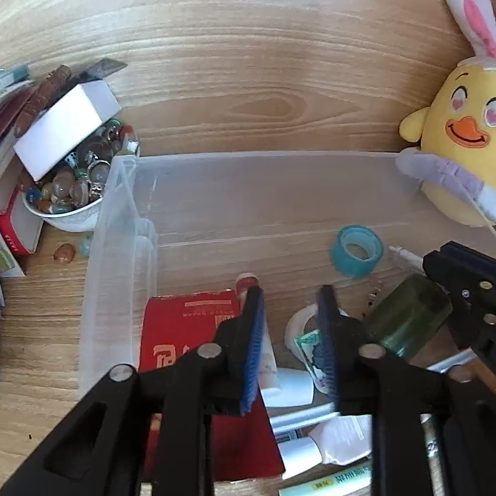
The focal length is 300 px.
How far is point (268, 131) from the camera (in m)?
0.287
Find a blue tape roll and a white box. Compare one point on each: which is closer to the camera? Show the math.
Blue tape roll: at (356, 250), depth ~ 22.9 cm
White box: at (63, 127), depth ~ 14.4 cm
Depths: 14.4 < 22.9
Closer: white box
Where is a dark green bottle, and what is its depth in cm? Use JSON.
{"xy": [408, 319], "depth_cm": 16.0}
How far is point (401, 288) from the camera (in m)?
0.178
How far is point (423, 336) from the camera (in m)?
0.156
